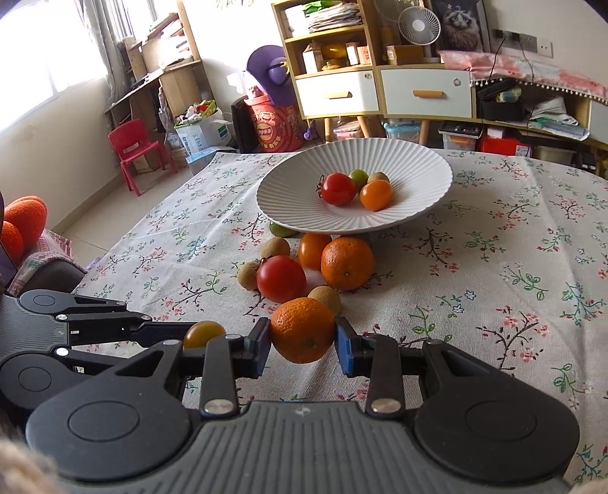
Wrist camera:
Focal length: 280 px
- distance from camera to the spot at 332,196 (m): 0.295
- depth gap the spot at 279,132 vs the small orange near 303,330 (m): 1.237
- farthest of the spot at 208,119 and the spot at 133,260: spot at 208,119
